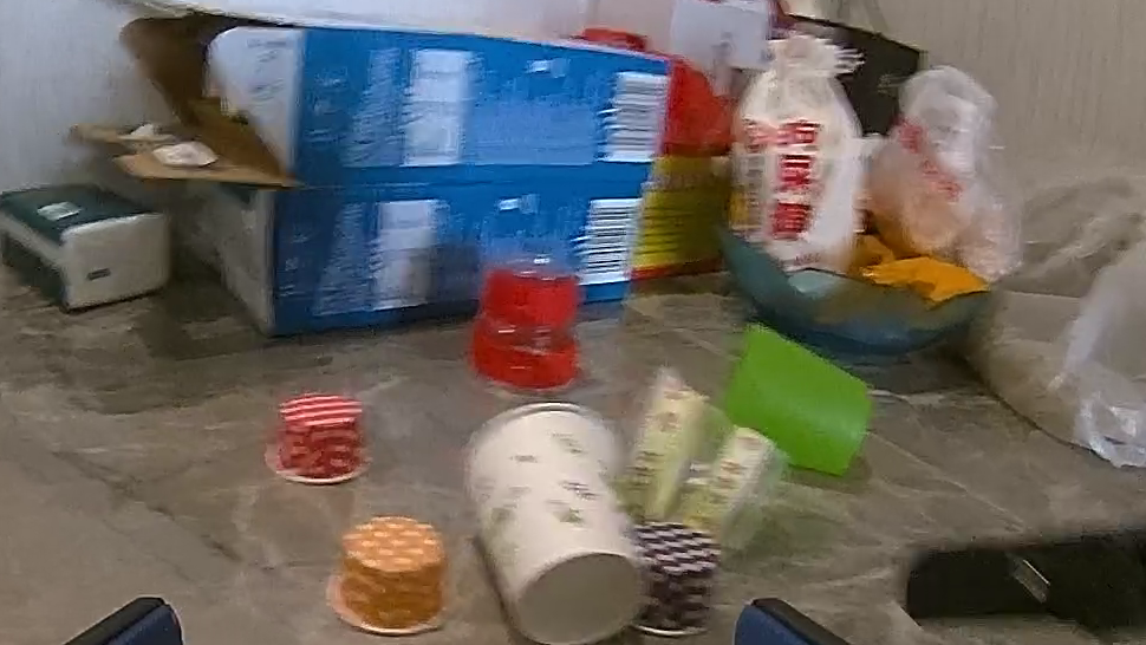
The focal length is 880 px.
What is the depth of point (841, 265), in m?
0.63
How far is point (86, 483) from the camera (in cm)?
40.9
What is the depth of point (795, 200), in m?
0.62
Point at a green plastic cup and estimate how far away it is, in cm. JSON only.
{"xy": [794, 396], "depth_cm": 46.2}
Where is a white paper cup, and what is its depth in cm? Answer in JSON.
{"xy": [564, 561], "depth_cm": 31.5}
